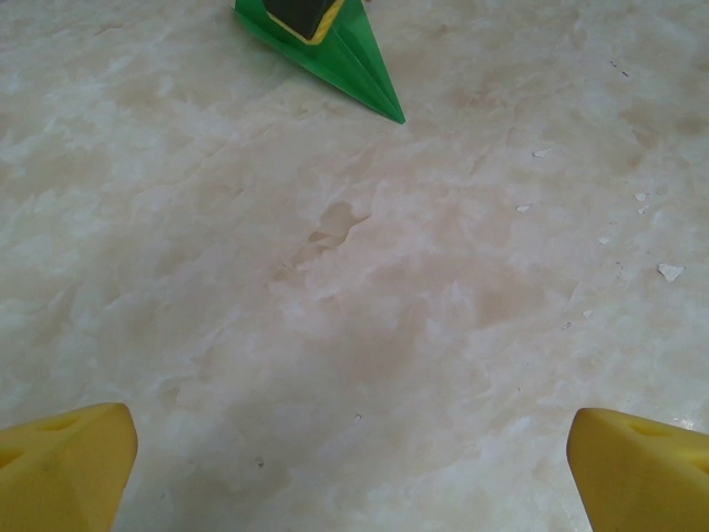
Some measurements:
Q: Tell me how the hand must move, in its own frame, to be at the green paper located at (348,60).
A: 0.2 centimeters to the left, 7.0 centimeters up, 30.3 centimeters forward
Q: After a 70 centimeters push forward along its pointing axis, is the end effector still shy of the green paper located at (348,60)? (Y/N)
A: N
